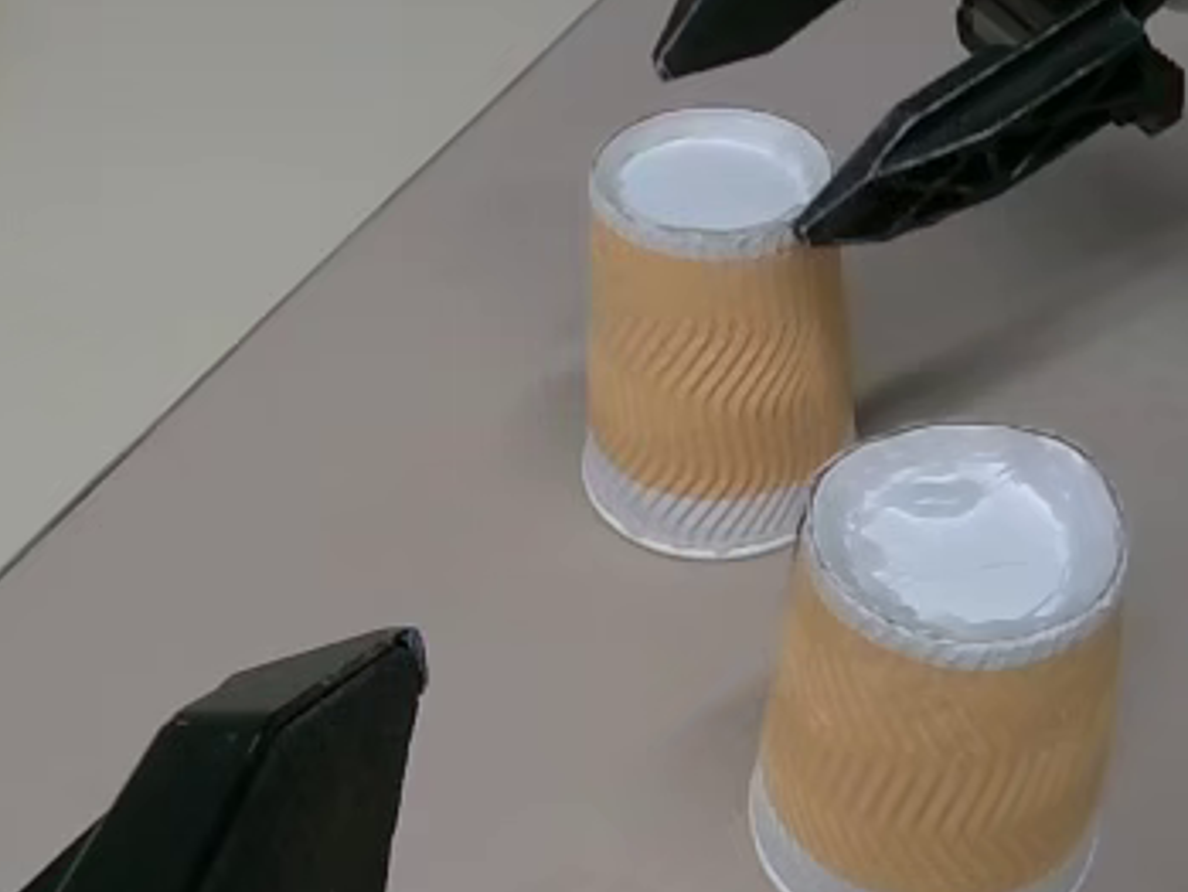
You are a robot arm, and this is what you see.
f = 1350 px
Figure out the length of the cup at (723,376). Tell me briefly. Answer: I make the cup at (723,376) about 10.0 centimetres.
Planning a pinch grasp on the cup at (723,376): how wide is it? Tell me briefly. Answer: It measures about 5.6 centimetres.
